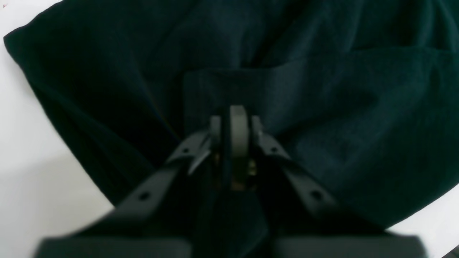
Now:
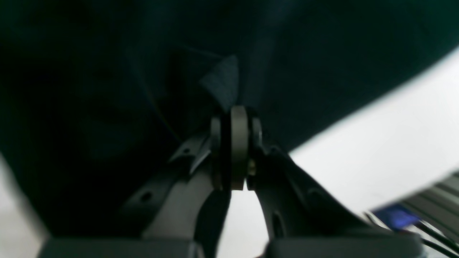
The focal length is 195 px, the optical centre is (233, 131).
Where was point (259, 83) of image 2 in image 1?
[373, 168]
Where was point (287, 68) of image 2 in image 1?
[398, 159]
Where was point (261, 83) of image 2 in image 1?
[374, 168]
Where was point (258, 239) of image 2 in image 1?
out of view
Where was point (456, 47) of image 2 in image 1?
out of view
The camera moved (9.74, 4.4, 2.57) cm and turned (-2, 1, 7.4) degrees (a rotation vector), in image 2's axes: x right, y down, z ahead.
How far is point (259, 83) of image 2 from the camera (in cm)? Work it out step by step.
Same point in image 1: (373, 168)
Lens distortion: small
With the camera's turn undone = (373, 168) rotated by (2, -1, -7.4) degrees = (370, 143)
Shift in x = 370 - 259 = 111 px
Pixels from centre = 370 - 233 = 137 px
Depth = (focal length * move right - pixels from centre * move ahead) / shift = (195 * 9.74 - 137 * 2.57) / 111 = (1899.3 - 352.09) / 111 = 1547.21 / 111 = 13.9 cm
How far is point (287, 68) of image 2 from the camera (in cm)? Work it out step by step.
Same point in image 1: (398, 159)
Lens distortion: small
With the camera's turn undone = (398, 159) rotated by (2, -1, -7.4) degrees = (394, 131)
Shift in x = 394 - 287 = 107 px
Pixels from centre = 394 - 233 = 161 px
Depth = (focal length * move right - pixels from centre * move ahead) / shift = (195 * 9.74 - 161 * 2.57) / 107 = (1899.3 - 413.77) / 107 = 1485.53 / 107 = 13.9 cm
